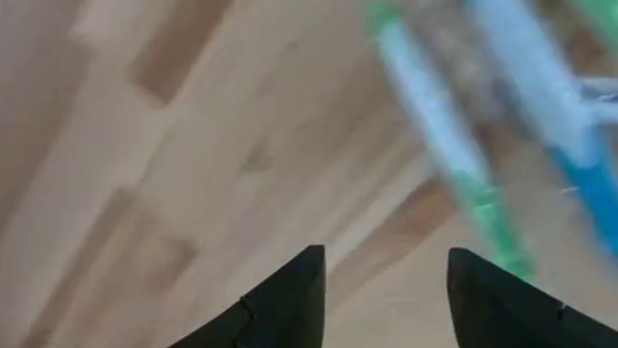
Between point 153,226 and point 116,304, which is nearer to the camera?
point 153,226

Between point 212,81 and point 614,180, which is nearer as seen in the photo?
point 614,180

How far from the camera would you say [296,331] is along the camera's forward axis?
7.1 cm

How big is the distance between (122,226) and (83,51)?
7.7 centimetres

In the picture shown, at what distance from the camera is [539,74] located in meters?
0.13

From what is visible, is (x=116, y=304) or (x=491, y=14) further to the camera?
(x=116, y=304)

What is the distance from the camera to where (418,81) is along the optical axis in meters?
0.15

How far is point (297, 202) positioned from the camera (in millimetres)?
182

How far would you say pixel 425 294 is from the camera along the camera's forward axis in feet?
0.59

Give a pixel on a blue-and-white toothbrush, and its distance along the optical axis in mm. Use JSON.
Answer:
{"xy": [583, 163], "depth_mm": 136}

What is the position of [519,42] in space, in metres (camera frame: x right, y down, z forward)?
(0.065, -0.041, 0.130)

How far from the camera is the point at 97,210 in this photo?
0.21 meters

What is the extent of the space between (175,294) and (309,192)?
8.9cm

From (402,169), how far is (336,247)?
4.5cm

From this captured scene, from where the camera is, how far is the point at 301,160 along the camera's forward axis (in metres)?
0.18

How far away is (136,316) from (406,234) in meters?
0.14

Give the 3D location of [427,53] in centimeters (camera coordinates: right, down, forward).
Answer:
(4.2, -4.2, 15.0)

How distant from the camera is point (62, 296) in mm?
231
